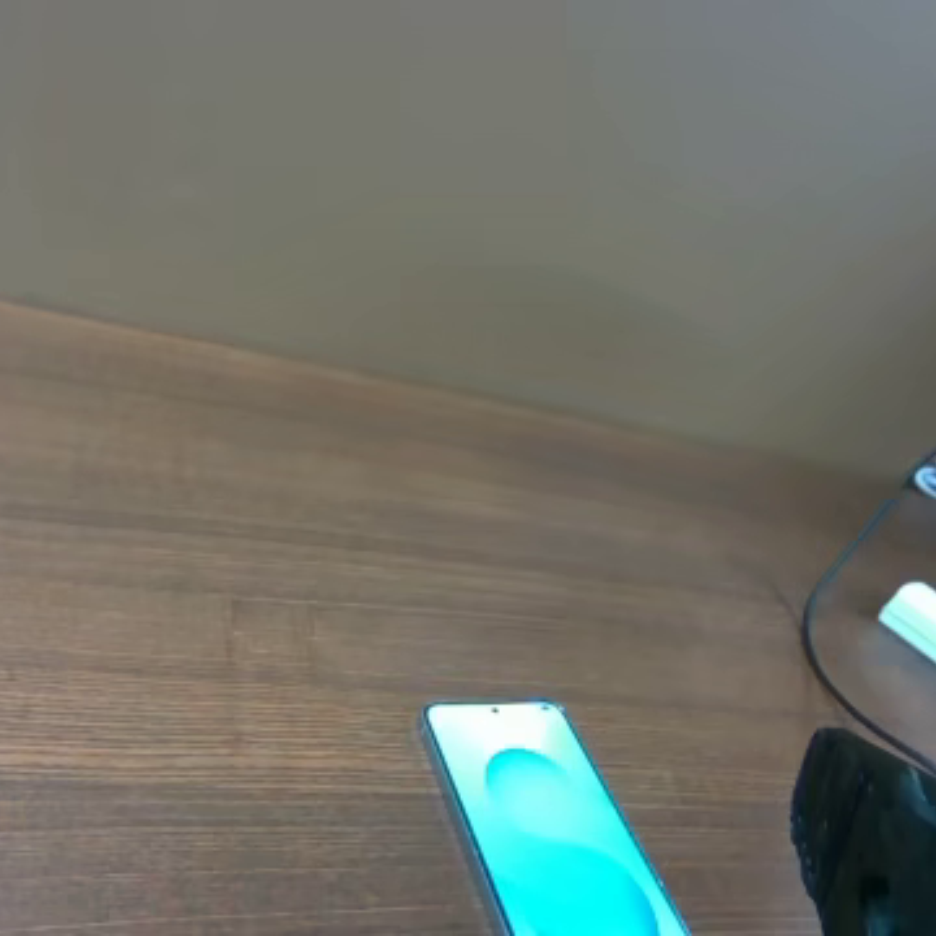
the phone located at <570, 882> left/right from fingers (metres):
0.061 to the right
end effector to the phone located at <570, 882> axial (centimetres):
13.5
